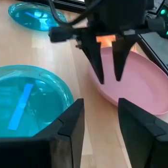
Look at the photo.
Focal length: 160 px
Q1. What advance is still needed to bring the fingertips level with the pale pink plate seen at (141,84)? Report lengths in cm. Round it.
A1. 24 cm from the fingertips.

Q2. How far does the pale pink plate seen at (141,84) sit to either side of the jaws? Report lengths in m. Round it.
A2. Best guess: 0.12 m to the right.

